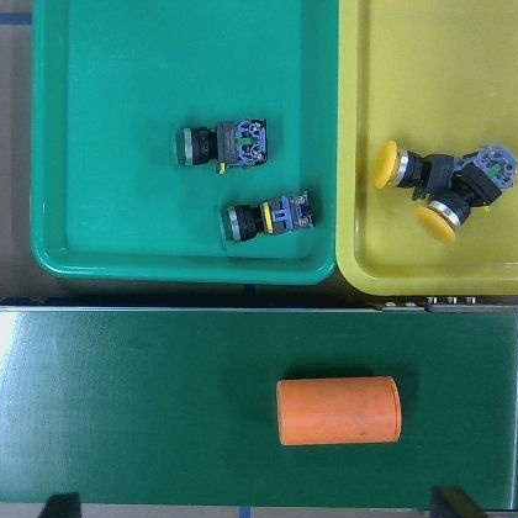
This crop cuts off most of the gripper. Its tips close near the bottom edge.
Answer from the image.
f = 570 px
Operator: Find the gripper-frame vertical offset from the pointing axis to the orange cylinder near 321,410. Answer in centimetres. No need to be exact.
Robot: Down 5 cm
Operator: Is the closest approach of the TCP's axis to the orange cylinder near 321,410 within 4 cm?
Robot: No
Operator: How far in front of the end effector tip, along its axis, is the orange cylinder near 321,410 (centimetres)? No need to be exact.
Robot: 24 cm
